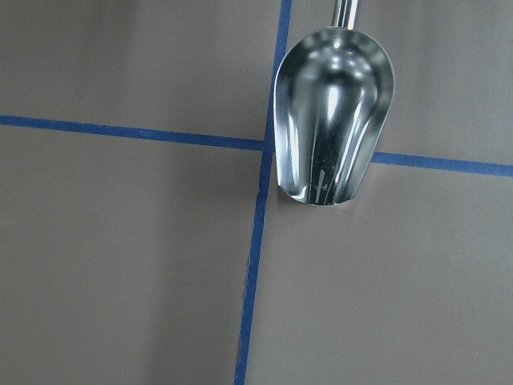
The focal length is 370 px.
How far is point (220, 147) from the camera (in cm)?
35.7
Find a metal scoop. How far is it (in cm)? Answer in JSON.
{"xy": [333, 86], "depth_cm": 31.1}
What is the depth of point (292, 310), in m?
0.342
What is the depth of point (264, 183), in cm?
35.1
